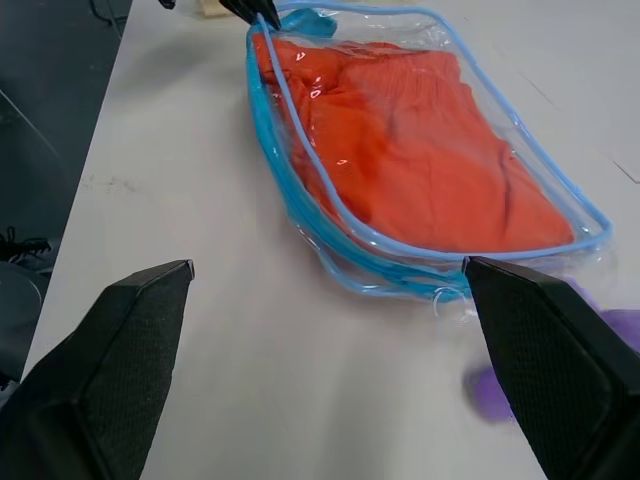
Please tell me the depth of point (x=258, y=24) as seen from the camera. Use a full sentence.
The range from the camera to point (x=258, y=24) is 0.257 m.
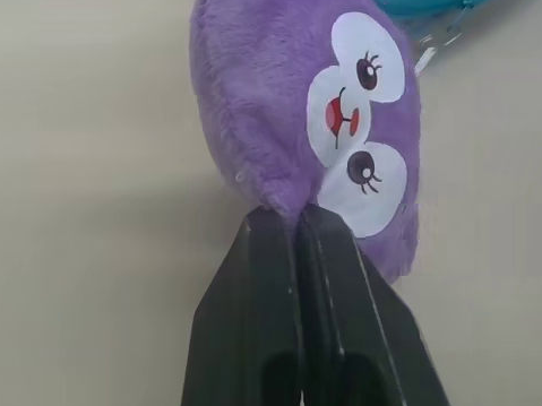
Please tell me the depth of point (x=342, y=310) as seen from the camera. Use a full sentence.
The range from the camera to point (x=342, y=310) is 0.064 m.
